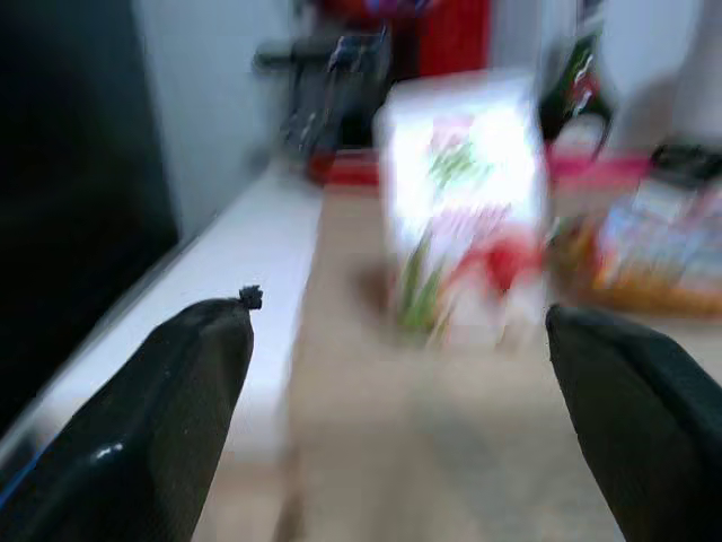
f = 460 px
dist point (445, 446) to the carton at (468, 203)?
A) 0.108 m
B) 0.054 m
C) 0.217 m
A)
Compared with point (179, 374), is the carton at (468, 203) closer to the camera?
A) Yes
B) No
B)
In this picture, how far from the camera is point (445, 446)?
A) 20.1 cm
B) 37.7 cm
A)
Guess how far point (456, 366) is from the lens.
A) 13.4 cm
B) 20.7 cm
B)
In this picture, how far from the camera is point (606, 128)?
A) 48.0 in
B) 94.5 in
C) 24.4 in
C)
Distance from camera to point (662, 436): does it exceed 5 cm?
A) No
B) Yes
B)
